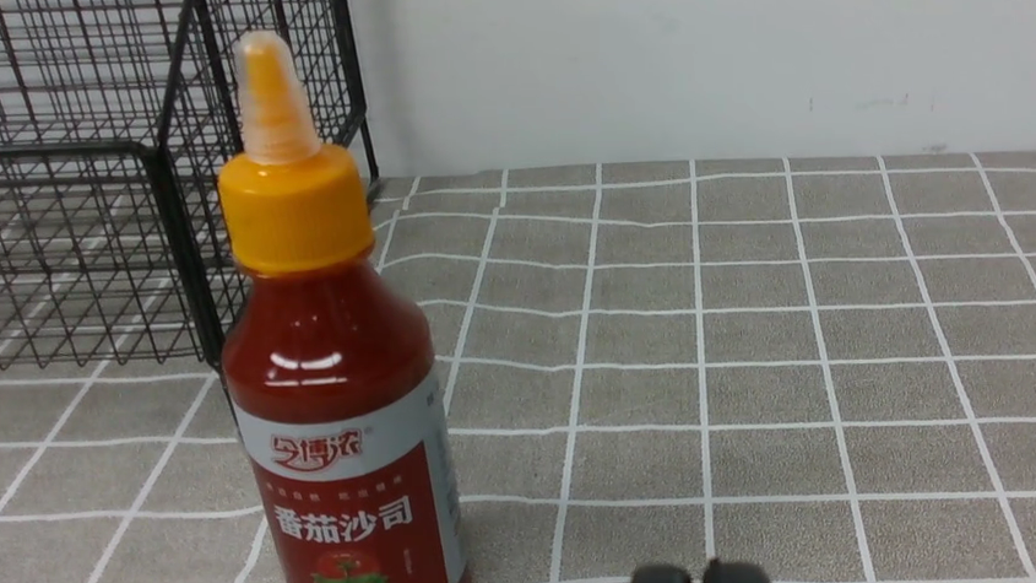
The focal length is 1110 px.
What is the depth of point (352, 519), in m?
0.294
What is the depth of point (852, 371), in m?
0.441
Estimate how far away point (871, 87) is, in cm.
57.4
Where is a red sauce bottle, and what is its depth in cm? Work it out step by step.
Pixel: (330, 361)
Edge pixels: (223, 376), (425, 318)
Apparent span = √((425 - 223)² + (376 - 318)²) = 210 px
Physical span ≈ 5.1 cm
Distance = focal length × physical span / apparent span = 1110 × 5.1 / 210 = 27.0 cm
